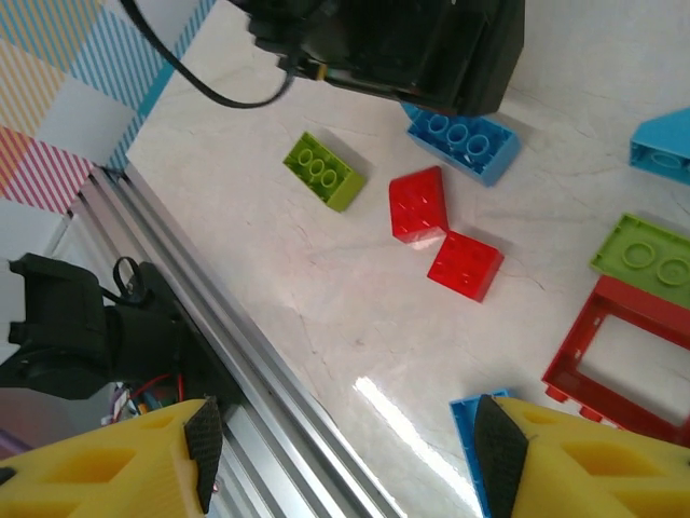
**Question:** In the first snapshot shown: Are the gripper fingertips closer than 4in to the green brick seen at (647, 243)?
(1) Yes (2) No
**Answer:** (2) No

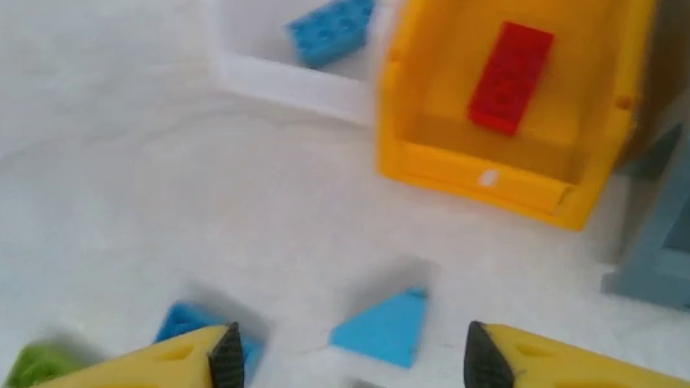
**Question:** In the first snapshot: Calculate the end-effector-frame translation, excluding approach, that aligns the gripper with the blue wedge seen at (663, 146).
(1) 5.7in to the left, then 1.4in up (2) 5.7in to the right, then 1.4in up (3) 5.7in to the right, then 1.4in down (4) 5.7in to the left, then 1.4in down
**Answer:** (2) 5.7in to the right, then 1.4in up

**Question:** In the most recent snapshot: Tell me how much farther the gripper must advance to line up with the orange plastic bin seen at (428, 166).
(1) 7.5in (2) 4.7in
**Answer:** (1) 7.5in

